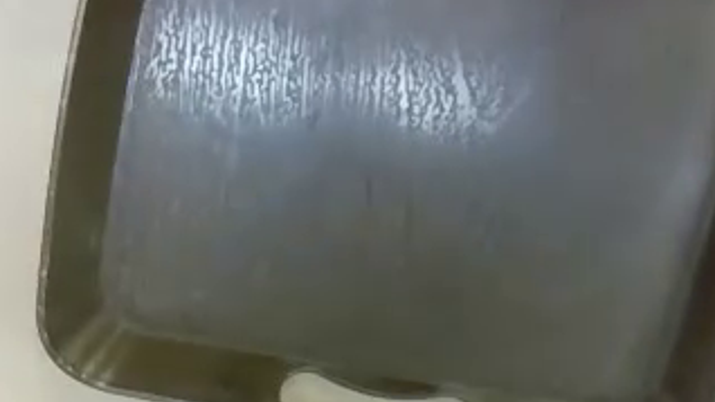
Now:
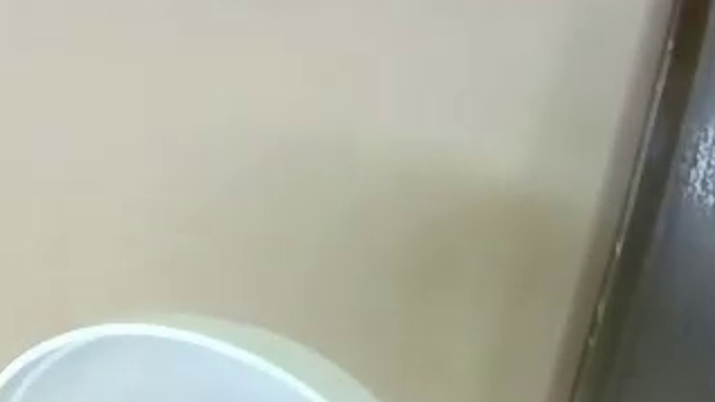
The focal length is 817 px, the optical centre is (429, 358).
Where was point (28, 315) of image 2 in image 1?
out of view
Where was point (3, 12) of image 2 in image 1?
out of view
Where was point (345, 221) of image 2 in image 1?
out of view
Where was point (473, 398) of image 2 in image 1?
out of view
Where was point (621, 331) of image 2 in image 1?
[116, 104]
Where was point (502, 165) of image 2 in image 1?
out of view
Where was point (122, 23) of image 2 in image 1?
out of view
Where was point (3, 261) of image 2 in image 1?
out of view
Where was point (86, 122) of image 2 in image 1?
out of view
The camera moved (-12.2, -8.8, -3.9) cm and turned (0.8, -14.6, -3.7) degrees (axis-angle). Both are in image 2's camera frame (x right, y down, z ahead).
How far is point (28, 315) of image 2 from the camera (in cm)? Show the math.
In image 1: out of view, so can't triangulate
Depth ≈ 39.5 cm
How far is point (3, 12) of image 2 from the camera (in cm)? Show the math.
In image 1: out of view, so can't triangulate
Depth ≈ 34.0 cm
